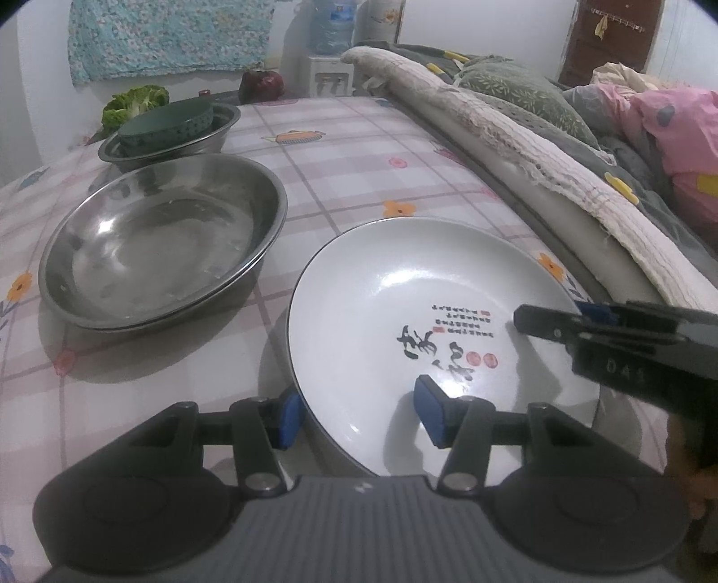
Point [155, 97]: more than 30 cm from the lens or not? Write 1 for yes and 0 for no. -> 1
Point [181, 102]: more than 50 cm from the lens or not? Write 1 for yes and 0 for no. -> 0
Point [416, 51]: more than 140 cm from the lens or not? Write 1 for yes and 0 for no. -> 0
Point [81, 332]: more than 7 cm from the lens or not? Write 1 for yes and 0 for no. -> 1
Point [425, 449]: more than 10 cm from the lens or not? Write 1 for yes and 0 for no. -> 1
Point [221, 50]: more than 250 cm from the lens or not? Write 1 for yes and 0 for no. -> 0
